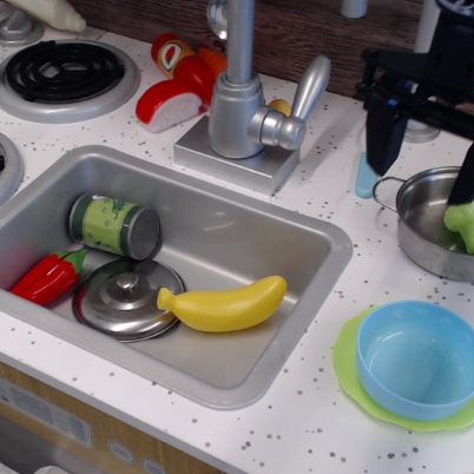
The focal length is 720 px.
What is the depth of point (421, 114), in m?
0.391
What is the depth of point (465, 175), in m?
0.387
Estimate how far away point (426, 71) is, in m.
0.367
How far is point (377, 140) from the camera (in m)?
0.406
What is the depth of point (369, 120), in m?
0.401
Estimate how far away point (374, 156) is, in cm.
41.5
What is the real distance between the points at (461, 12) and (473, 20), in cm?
0.7
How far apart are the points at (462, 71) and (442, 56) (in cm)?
1.3
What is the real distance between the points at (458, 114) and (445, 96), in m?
0.022
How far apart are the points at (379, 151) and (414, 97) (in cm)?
3.6
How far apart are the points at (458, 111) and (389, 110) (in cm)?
3.6
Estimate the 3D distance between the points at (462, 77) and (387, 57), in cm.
4.6
